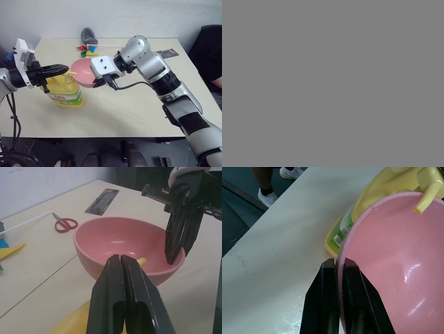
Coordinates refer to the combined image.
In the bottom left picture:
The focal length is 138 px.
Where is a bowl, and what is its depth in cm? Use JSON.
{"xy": [121, 238], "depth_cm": 22.2}
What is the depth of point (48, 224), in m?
0.506
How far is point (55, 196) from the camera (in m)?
0.681
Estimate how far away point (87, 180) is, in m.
0.784
